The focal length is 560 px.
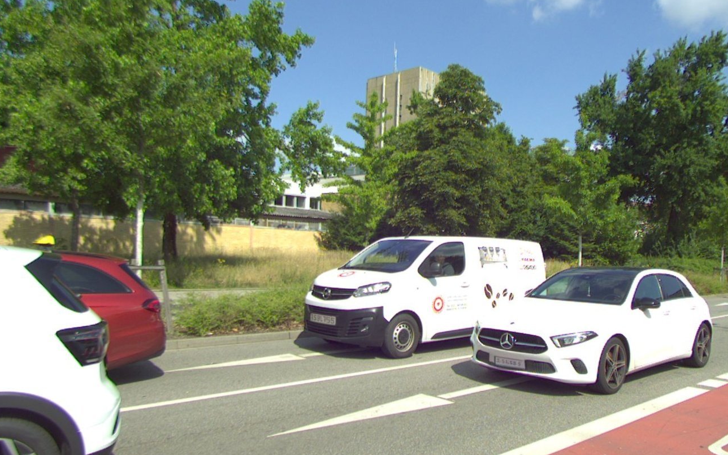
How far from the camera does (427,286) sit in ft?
28.3

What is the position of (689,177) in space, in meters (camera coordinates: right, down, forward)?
(23.45, -3.47, 39.47)

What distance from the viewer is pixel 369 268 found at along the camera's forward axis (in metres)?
8.96

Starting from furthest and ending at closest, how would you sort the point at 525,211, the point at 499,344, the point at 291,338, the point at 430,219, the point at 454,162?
1. the point at 525,211
2. the point at 430,219
3. the point at 454,162
4. the point at 291,338
5. the point at 499,344

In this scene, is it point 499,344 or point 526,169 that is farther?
point 526,169

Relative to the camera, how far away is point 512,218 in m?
39.2

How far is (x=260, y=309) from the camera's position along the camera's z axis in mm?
10542

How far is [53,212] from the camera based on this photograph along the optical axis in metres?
26.1

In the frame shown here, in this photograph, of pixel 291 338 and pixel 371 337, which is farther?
pixel 291 338

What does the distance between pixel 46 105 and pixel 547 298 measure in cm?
714

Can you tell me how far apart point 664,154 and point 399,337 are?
4193cm

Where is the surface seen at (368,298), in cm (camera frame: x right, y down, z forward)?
(7, 99, 808)

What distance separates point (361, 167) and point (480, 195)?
25.5ft

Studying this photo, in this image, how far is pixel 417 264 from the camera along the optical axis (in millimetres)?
8592

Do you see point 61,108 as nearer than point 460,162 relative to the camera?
Yes

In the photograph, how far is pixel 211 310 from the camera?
32.6 feet

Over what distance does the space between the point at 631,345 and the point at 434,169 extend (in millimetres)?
27648

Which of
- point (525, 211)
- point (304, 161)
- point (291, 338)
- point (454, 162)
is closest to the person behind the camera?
point (291, 338)

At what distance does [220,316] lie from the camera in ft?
31.9

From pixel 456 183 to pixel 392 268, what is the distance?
22612mm

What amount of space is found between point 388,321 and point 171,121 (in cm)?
503

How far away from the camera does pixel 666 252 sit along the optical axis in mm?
44060

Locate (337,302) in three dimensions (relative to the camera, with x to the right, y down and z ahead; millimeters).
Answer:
(-393, 1070, 8291)
